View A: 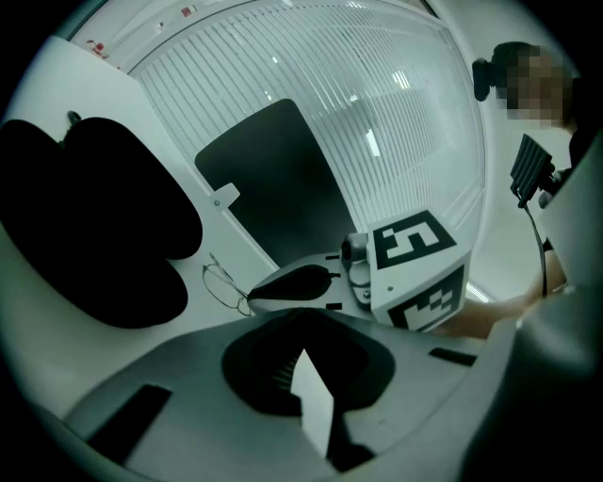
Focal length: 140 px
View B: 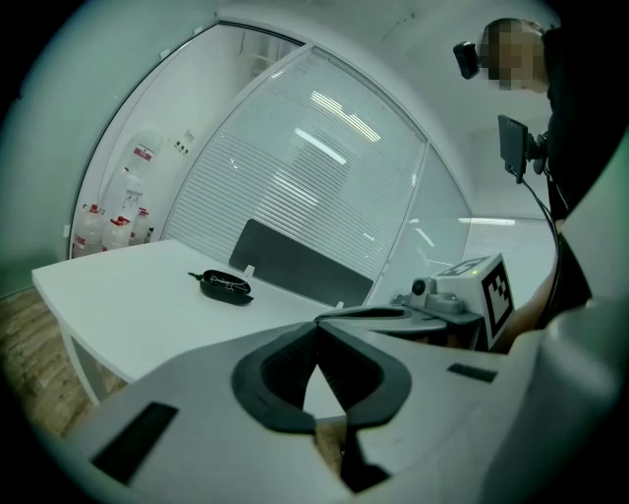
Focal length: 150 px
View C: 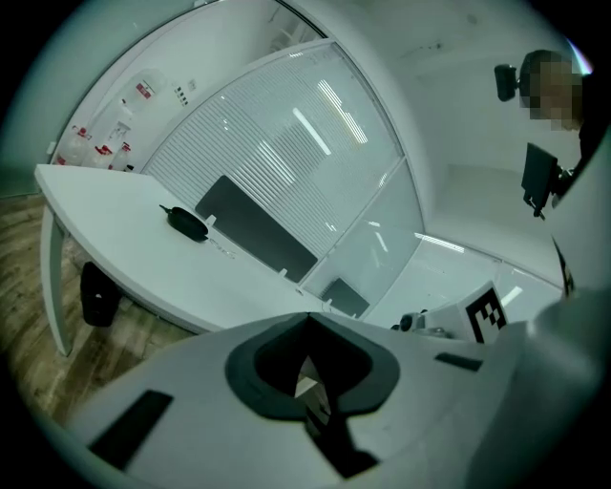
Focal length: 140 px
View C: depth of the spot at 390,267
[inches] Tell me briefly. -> 63.1 inches from the camera.
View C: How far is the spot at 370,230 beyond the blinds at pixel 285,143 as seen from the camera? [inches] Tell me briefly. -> Something like 20.0 inches.
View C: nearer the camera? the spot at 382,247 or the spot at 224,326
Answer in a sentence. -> The spot at 224,326 is the nearer one.
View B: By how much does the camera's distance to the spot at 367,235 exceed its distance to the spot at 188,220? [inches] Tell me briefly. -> Roughly 12.4 inches farther from the camera.
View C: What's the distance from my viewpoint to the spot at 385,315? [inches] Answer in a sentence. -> It's about 64.1 inches away.
